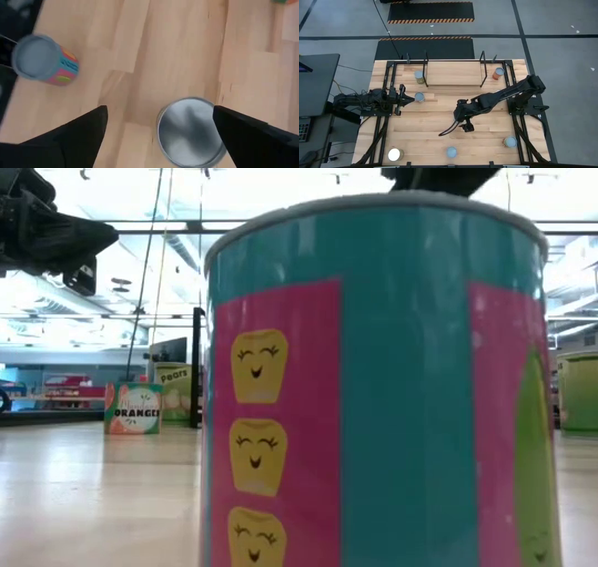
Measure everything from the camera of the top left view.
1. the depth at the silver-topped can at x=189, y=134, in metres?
0.144 m
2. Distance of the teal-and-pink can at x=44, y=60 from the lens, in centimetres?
20.7 cm
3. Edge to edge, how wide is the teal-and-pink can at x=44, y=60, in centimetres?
5.9 cm
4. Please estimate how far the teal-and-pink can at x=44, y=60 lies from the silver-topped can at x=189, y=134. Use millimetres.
208 mm
